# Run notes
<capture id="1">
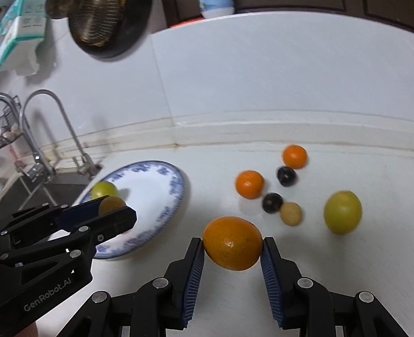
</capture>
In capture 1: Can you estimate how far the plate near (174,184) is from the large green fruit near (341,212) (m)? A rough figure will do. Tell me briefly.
About 0.24 m apart.
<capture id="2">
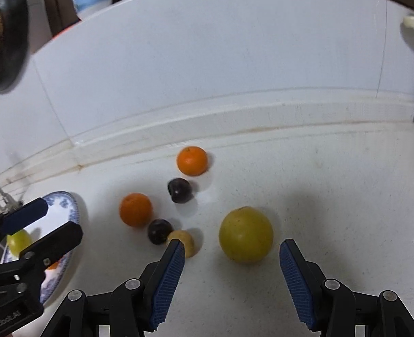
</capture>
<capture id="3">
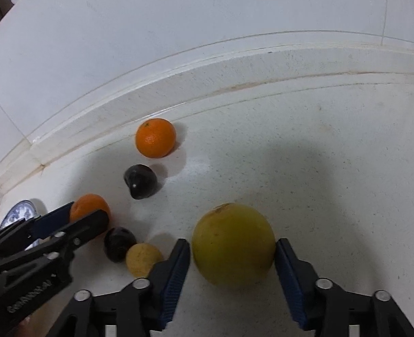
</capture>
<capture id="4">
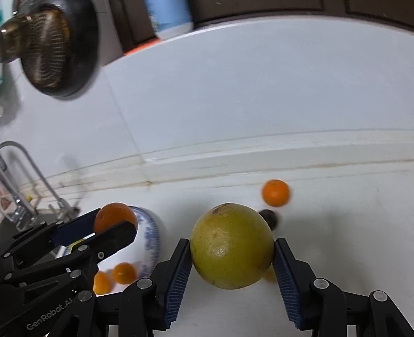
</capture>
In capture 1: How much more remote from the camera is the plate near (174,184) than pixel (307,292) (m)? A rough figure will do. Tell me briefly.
Around 0.27 m, I think.
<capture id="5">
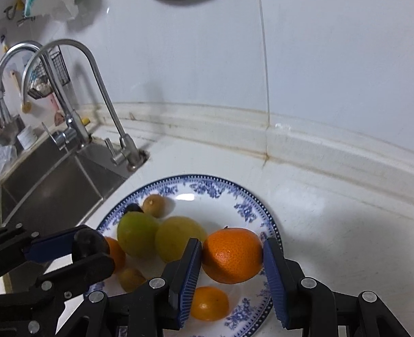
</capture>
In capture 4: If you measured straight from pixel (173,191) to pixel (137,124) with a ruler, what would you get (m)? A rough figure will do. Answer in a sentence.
I'd say 0.14 m.
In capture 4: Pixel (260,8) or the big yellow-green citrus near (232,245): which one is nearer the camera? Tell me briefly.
the big yellow-green citrus near (232,245)
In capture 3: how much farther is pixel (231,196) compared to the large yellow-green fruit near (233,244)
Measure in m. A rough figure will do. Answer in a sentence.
Pixel (231,196) is 0.07 m farther back.
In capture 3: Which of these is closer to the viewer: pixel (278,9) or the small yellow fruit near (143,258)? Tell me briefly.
Looks like the small yellow fruit near (143,258).
